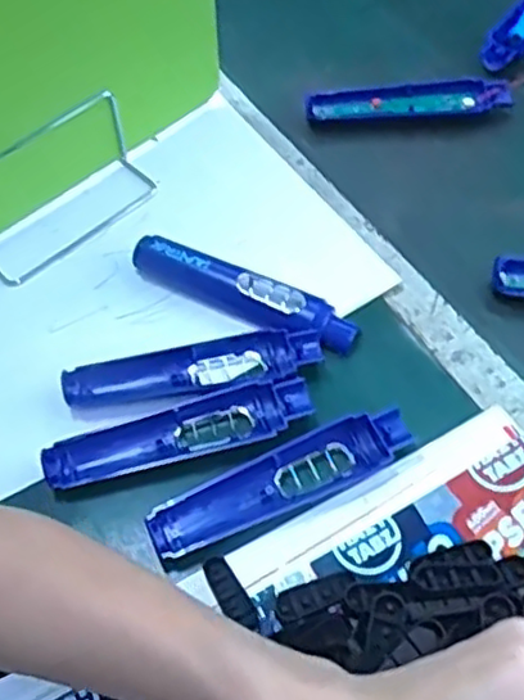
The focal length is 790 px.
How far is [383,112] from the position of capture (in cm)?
68.8

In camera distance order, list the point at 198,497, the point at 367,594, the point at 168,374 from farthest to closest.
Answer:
the point at 168,374, the point at 198,497, the point at 367,594

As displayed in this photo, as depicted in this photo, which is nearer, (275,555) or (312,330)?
(275,555)

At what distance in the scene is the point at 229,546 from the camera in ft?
1.551

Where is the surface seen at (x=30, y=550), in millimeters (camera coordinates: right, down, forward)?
(-109, 94, 369)

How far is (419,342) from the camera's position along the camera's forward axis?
1.837ft

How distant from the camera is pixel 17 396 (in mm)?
544

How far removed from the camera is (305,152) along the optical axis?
2.250 ft

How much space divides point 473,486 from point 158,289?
0.259m

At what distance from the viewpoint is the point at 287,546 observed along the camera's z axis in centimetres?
47.5

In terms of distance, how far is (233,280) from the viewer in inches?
22.15

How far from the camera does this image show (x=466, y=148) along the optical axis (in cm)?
66.9

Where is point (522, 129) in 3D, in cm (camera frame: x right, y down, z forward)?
(21.5, -18.4, 67.0)

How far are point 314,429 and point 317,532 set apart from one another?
0.208 feet

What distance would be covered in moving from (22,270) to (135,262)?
0.298ft

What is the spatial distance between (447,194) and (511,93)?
4.68 inches

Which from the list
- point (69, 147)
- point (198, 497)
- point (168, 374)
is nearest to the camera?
point (198, 497)

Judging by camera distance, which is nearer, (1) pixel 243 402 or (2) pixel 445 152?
(1) pixel 243 402

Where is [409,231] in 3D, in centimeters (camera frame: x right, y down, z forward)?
(11.5, -9.4, 63.2)

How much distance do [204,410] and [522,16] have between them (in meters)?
0.500

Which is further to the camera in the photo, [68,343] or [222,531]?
[68,343]

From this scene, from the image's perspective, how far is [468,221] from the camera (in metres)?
0.628

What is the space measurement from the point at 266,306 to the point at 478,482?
18.1cm
